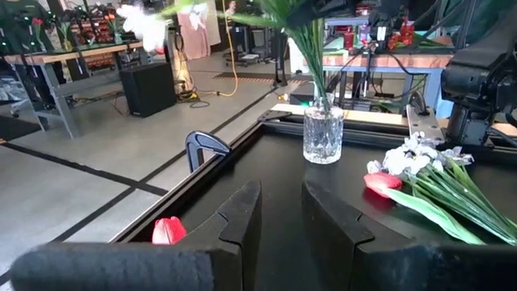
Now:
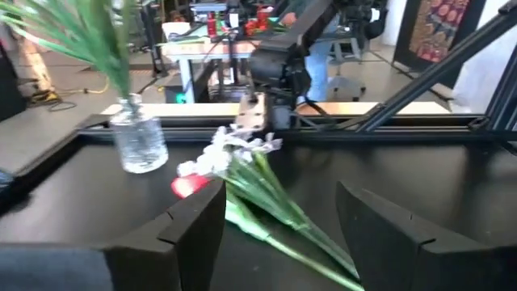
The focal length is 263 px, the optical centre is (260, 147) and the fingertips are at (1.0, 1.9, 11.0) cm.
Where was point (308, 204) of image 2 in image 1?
out of view
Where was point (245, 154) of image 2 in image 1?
[435, 163]
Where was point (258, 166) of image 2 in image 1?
[456, 177]
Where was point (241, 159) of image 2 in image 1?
[432, 167]
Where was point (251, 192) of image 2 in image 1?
[455, 201]
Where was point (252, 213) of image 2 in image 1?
[457, 221]
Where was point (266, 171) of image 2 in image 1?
[471, 184]
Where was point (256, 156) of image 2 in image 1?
[454, 167]
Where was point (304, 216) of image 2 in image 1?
out of view
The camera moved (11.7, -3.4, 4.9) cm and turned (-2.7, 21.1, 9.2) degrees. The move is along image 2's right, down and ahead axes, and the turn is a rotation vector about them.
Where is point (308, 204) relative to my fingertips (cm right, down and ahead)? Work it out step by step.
In image 1: out of view, so can't triangulate
Estimated depth ≈ 31.7 cm
Right of the camera = (x - centre x) × depth / focal length = (308 - 260) × 31.7 / 263 = 5.8 cm
Down from the camera = (y - centre y) × depth / focal length = (204 - 147) × 31.7 / 263 = 6.9 cm
Offset = (right, down, depth) - fingertips = (5.8, 6.9, 31.7) - (1.0, 1.9, 11.0) = (4.8, 5.0, 20.7) cm
If I closed now, would that point be between the fingertips? no
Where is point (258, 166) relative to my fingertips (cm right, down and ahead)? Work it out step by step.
In image 1: (456, 177)
Lens distortion: small
Corrected for the turn = (456, 177) rotated by (2.7, -21.1, -9.2) degrees = (334, 141)
Disparity in x = 334 - 258 = 76 px
Pixels from centre = 334 - 260 = 74 px
Depth = (focal length × move right - pixels from centre × move ahead) / disparity = (263 × 11.7 - 74 × 4.9) / 76 = (3077.1 - 362.6) / 76 = 2714.5 / 76 = 35.7 cm
Right of the camera = (x - centre x) × depth / focal length = (258 - 260) × 35.7 / 263 = -0.3 cm
Down from the camera = (y - centre y) × depth / focal length = (166 - 147) × 35.7 / 263 = 2.6 cm
Offset = (right, down, depth) - fingertips = (-0.3, 2.6, 35.7) - (1.0, 1.9, 11.0) = (-1.3, 0.7, 24.7) cm
If I closed now, would that point be between the fingertips? no
